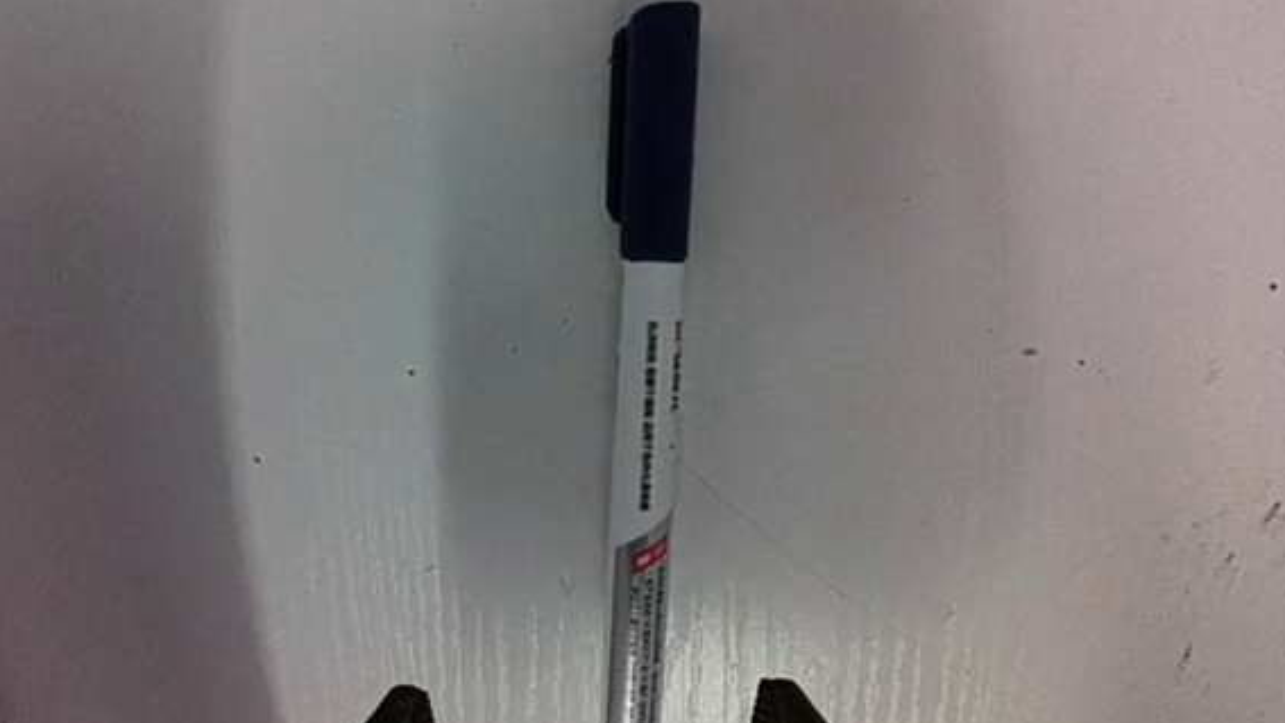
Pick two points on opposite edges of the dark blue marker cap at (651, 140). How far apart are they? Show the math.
Actual size ~ 4.2 cm
Edge pixels: (646, 258), (657, 2)
Size in pixels = sqrt((657 - 646)**2 + (258 - 2)**2) = 256 px
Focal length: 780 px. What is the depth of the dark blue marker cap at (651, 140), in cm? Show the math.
Depth = focal length * actual size / size in pixels = 780 * 4.2 / 256 = 12.8 cm
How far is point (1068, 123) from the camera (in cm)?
11.9
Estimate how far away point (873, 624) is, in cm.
13.1
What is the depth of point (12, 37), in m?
0.155
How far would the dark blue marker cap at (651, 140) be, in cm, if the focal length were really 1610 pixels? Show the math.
Depth = focal length * actual size / size in pixels = 1610 * 4.2 / 256 = 26.4 cm
